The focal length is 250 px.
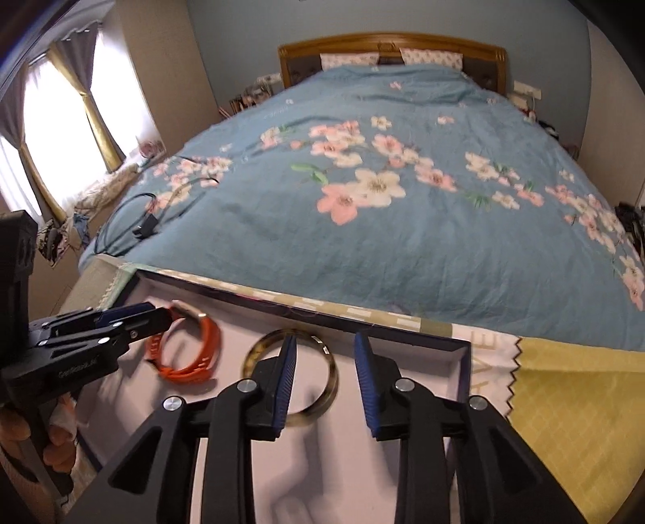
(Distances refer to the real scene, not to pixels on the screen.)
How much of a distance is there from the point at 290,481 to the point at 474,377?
0.428ft

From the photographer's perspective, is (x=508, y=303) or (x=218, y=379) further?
(x=508, y=303)

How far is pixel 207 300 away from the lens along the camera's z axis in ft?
0.610

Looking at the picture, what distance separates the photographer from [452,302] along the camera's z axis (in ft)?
0.874

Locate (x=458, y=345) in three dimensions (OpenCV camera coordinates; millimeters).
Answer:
(76, 37, 122)

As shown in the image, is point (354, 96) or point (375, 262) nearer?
point (375, 262)

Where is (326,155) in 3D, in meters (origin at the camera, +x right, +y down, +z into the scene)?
(0.005, -0.236, 0.432)

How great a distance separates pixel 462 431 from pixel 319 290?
26.0 cm

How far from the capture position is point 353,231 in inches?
12.71

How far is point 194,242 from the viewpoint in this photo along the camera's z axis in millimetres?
371

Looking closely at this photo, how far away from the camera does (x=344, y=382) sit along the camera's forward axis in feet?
0.474

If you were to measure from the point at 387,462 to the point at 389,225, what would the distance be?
28.2 centimetres

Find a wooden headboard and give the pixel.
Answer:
(391, 44)

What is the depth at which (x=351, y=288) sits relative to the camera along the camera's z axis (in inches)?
11.97

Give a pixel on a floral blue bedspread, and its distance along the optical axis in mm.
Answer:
(403,226), 319 mm

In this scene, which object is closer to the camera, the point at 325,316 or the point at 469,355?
the point at 469,355

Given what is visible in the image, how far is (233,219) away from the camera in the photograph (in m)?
0.376

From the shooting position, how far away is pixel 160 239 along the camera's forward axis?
416 millimetres

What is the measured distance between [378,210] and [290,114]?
61.3cm
